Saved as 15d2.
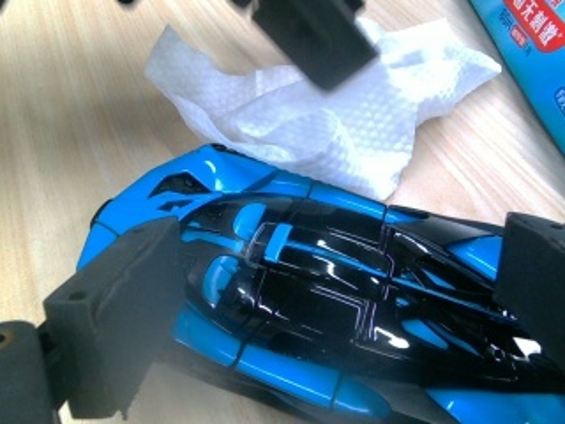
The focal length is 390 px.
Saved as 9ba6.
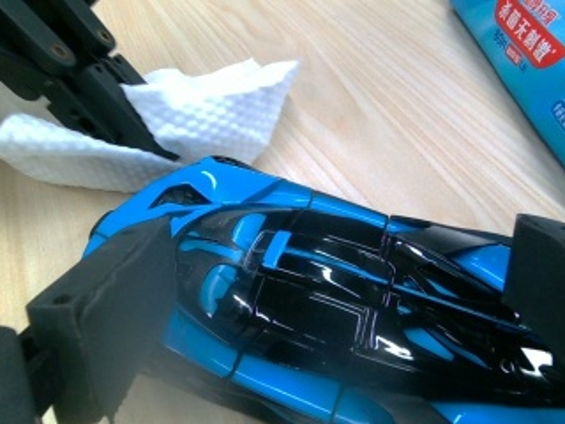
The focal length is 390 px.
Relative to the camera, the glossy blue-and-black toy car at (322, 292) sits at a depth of 4 inches.
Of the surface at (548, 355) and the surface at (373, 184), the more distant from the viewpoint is the surface at (373, 184).
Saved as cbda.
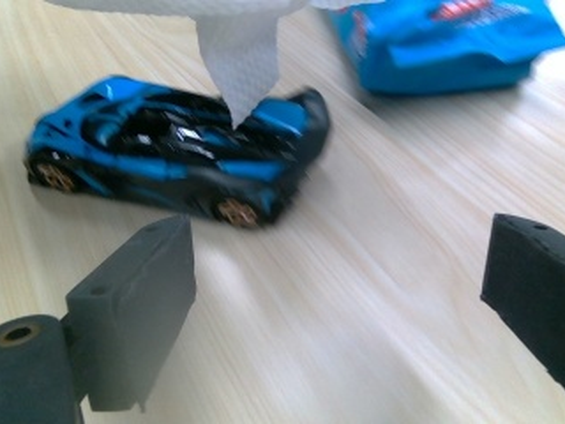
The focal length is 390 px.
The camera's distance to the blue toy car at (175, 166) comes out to 6 inches.
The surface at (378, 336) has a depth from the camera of 6 inches.
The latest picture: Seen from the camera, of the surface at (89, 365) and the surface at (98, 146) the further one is the surface at (98, 146).
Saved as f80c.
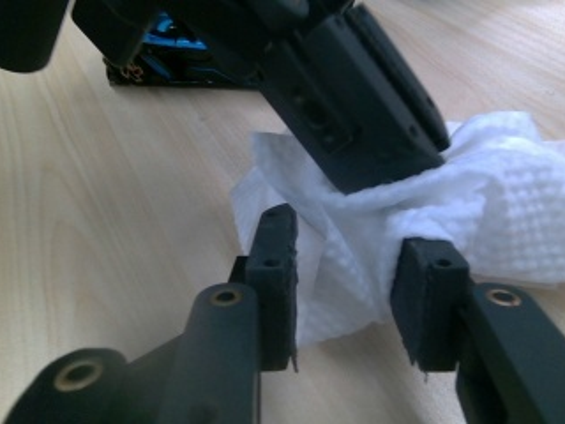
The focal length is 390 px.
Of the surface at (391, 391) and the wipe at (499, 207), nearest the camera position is the wipe at (499, 207).
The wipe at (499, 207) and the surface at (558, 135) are 4 inches apart.
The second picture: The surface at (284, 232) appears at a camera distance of 4 inches.
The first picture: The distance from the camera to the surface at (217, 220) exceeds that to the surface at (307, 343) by 1 inch.
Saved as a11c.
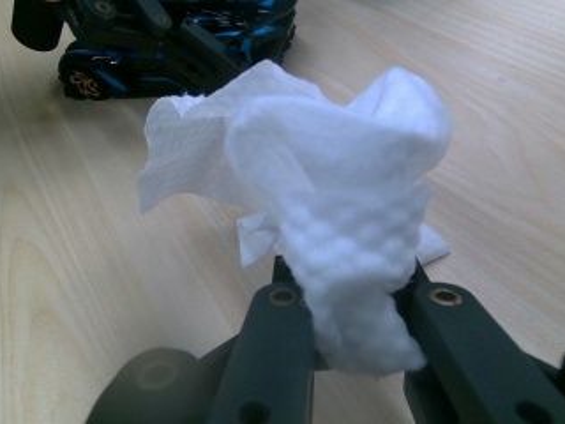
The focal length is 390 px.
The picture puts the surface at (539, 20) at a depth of 7 inches.
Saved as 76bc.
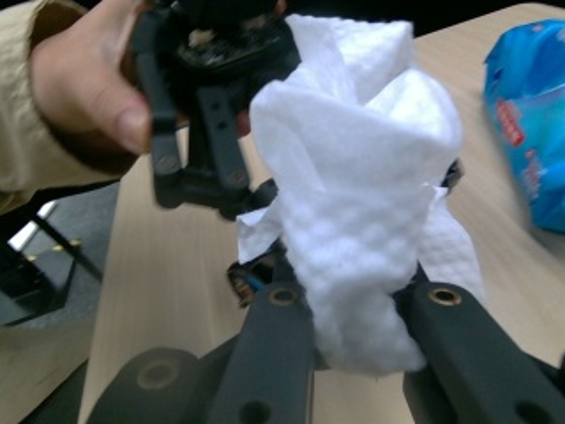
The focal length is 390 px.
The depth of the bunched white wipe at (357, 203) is 3 inches.
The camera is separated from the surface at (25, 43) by 7 inches.
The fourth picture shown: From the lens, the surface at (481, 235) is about 4 inches away.
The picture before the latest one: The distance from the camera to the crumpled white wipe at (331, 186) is 3 inches.
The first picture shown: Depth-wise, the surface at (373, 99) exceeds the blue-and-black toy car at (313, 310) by 2 inches.
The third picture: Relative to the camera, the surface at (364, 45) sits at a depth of 8 inches.
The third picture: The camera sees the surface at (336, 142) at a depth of 8 inches.
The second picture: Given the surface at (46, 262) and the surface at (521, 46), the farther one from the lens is the surface at (521, 46).
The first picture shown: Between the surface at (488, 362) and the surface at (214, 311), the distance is 3 inches.
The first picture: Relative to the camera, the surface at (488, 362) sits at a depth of 3 inches.
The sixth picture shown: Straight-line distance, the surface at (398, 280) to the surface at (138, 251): 12 inches.
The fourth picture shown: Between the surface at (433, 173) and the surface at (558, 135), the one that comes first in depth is the surface at (433, 173).
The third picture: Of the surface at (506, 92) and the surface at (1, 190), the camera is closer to the surface at (1, 190).
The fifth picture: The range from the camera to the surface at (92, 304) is 6 inches.
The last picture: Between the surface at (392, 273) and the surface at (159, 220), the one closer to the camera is the surface at (392, 273).
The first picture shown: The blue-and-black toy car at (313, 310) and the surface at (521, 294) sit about 2 inches from each other.
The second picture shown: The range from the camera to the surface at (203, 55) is 9 inches.
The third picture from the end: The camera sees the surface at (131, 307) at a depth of 6 inches.
